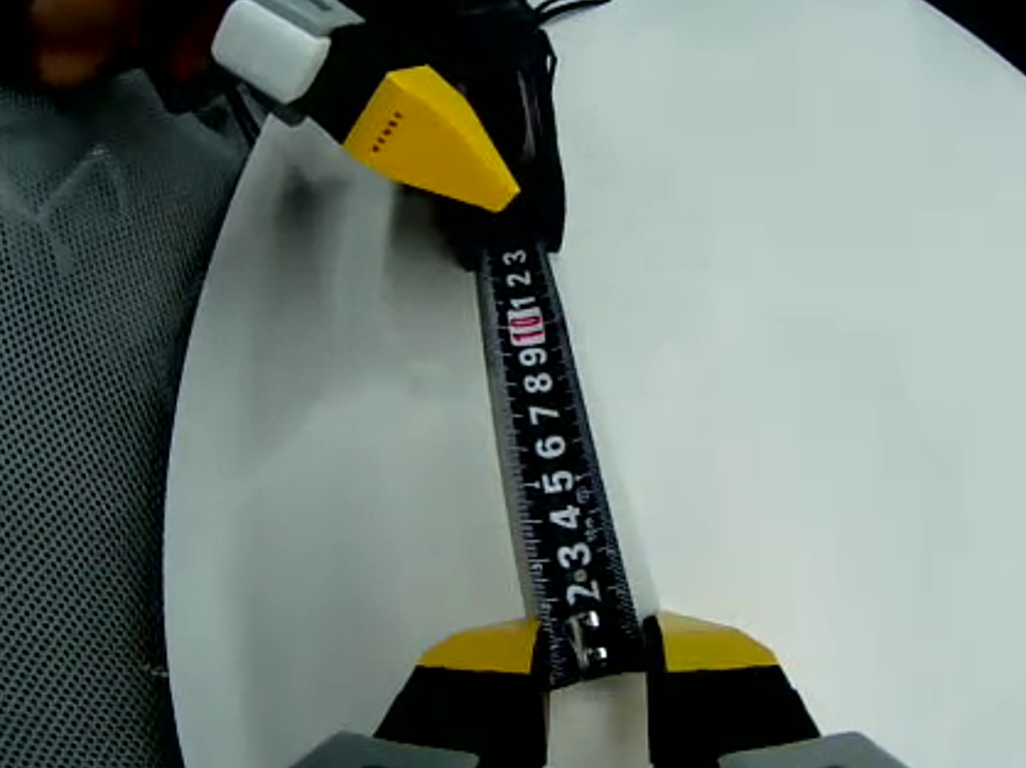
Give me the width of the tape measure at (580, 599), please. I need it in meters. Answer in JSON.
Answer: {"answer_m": 0.024}
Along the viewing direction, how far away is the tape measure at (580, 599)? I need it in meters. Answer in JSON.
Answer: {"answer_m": 0.113}
